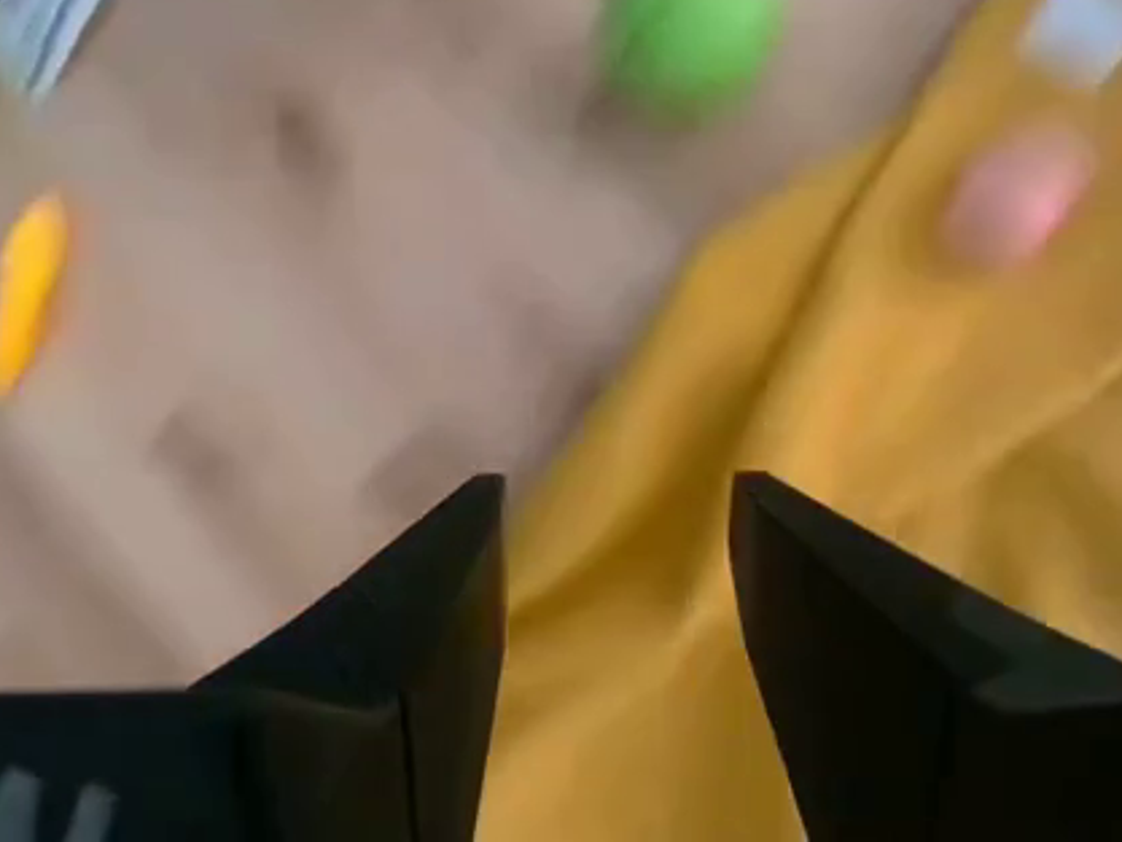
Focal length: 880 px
the pink toy @ <1023, 186> physical width: 28 mm
lens-to-yellow cloth @ <1023, 412> distance: 257 mm
the pink toy @ <1023, 186> camera distance: 238 mm
